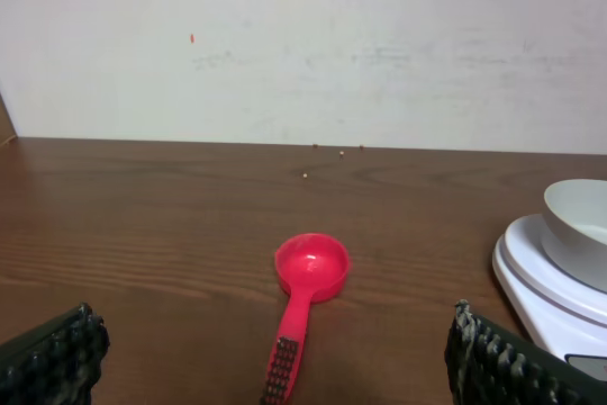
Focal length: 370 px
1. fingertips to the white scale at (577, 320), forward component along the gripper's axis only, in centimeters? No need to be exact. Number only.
14
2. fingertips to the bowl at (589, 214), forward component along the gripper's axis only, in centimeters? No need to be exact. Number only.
23
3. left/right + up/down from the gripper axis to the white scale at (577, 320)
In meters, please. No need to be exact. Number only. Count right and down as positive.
[0.23, 0.13]
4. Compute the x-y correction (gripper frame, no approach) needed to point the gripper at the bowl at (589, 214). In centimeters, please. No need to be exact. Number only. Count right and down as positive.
[29, 8]
